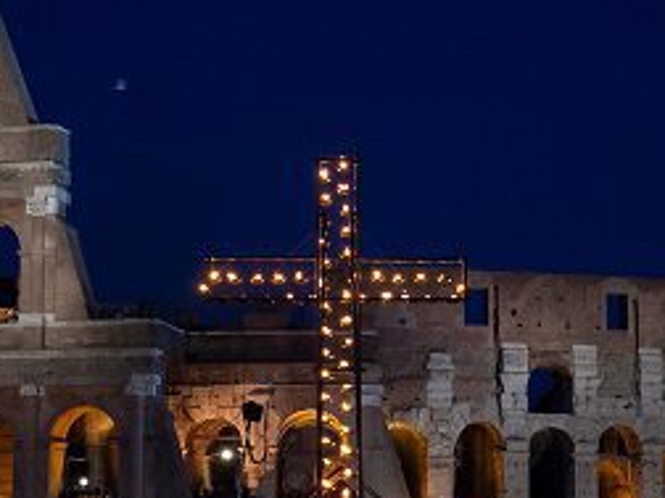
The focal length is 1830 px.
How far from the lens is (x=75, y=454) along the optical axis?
44470 millimetres

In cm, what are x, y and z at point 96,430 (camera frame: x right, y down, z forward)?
(-558, 430, 4310)

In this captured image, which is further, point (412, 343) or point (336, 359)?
point (412, 343)

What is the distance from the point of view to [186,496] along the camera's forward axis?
119ft

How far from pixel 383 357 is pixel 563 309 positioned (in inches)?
183

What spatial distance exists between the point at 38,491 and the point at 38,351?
288 centimetres

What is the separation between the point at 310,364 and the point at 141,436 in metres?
4.80

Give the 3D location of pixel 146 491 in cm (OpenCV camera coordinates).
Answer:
(-373, 487, 3656)

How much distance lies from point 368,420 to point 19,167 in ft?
29.6

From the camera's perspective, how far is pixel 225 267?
98.4ft

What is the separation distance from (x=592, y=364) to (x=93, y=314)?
12208 millimetres

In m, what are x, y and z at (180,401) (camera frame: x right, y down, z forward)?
(-3.34, 3.37, 40.16)

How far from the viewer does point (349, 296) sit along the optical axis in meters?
30.3

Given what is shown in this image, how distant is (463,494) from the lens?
46.7m

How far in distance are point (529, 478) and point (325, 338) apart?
13098mm

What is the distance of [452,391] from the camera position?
138 ft

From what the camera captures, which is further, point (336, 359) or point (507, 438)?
point (507, 438)

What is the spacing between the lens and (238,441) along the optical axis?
41.3 meters

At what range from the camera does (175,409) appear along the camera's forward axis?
1581 inches

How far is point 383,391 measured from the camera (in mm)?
41012
